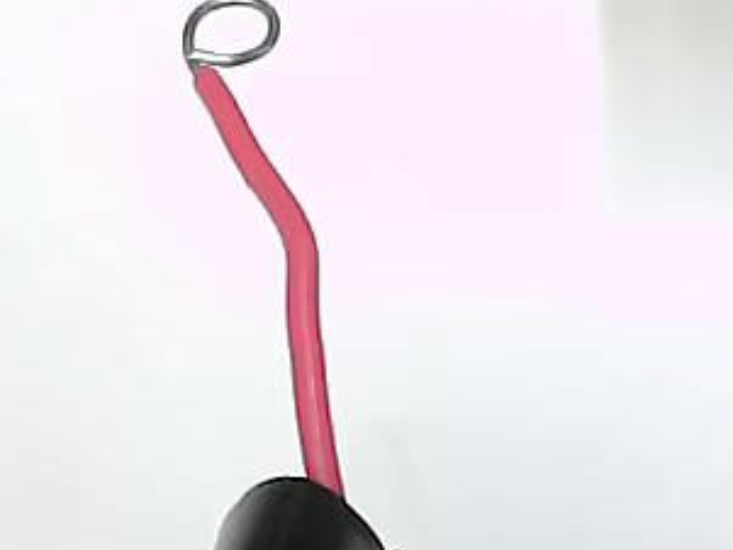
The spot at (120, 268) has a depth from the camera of 0.316 metres.
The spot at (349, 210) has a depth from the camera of 0.315 metres.
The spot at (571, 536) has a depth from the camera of 0.283 metres.
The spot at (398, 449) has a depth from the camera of 0.294 metres.
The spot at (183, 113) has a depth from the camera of 0.329 metres.
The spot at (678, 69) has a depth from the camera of 0.320 metres.
